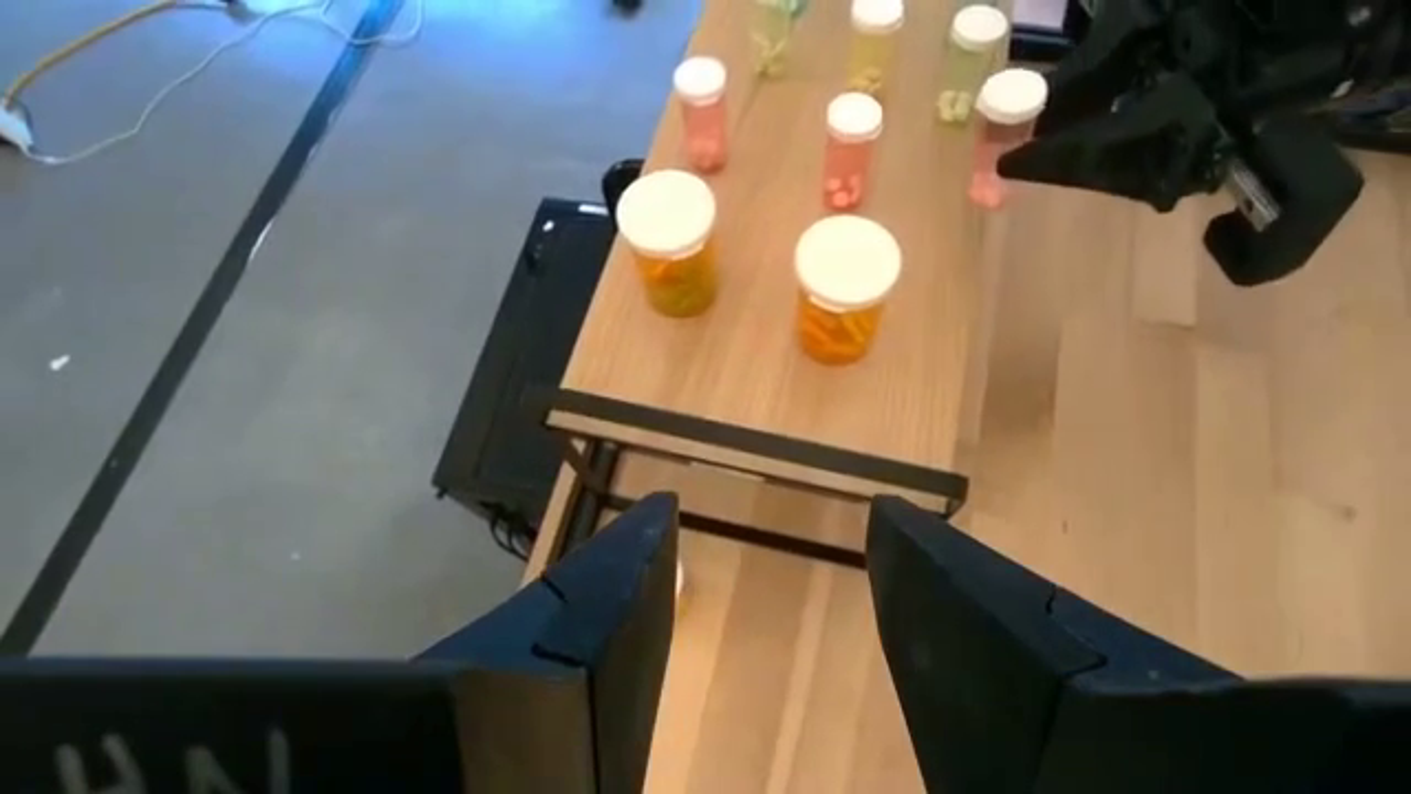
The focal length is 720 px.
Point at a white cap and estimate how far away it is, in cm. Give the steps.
Pixel: (849, 252)
Endpoints: (796, 262), (900, 262)
Size in the image = 900 − 796 = 104 px
Real size ≈ 4.6 cm
Depth = focal length × real size ÷ size in the image = 720 × 4.6 ÷ 104 = 31.8 cm
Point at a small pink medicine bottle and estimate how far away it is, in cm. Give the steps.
Pixel: (1010, 100)
Endpoints: (971, 197), (1025, 69)
Size in the image = √((1025 − 971)² + (197 − 69)²) = 139 px
Real size ≈ 6.4 cm
Depth = focal length × real size ÷ size in the image = 720 × 6.4 ÷ 139 = 33.2 cm
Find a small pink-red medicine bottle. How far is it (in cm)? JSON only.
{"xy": [697, 78], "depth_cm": 38.0}
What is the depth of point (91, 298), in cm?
159.5
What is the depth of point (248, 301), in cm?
156.6
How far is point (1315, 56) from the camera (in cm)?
29.8
